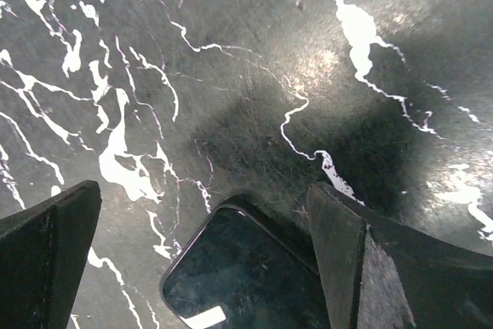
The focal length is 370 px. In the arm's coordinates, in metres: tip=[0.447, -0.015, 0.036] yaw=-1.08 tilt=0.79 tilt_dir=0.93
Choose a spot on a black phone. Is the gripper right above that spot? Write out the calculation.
Black phone: at (243, 287)
Spot straight below the gripper: (222, 176)
Error right in the picture ≈ 0.013 m
Error up in the picture ≈ -0.049 m
Picture right, in the arm's axes = (cos(yaw), sin(yaw)) = (cos(-1.08), sin(-1.08)) = (0.471, -0.882)
Picture up, in the arm's axes = (-sin(yaw), cos(yaw)) = (0.882, 0.471)
Move = error right × picture right + error up × picture up = 0.013 × (0.471, -0.882) + (-0.049) × (0.882, 0.471) = (-0.037, -0.035) m
Goal = tip + move = (0.447, -0.015) + (-0.037, -0.035) = (0.410, -0.050) m
Length of the move = √((-0.037)² + (-0.035)²) = 0.051 m
Lined up (within 0.02 m)? 0.051 ≥ 0.02, so no
